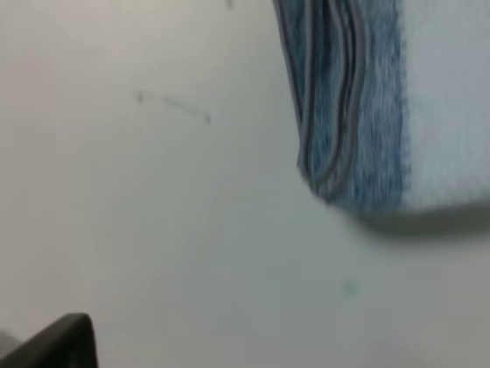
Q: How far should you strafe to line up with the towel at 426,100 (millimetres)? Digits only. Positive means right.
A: 77
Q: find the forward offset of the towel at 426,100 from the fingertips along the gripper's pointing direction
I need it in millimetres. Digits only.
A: 192
